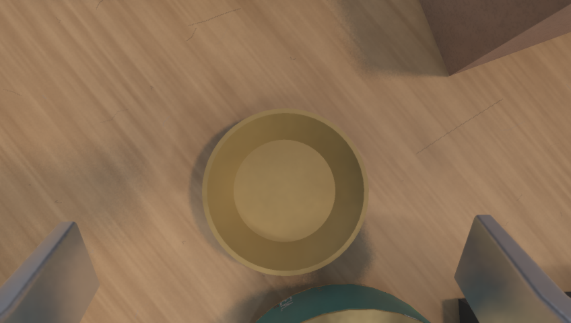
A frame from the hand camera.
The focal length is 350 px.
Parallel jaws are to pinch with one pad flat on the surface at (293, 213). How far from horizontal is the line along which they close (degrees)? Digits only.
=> 90
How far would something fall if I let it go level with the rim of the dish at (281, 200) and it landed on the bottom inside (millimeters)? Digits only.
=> 11
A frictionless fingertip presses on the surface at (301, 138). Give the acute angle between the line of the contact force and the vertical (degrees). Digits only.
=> 51
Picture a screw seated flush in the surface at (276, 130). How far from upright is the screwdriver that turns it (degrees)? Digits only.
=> 53
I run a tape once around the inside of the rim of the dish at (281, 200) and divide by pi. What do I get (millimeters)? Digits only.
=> 52
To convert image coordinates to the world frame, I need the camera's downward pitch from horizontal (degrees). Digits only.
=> 85
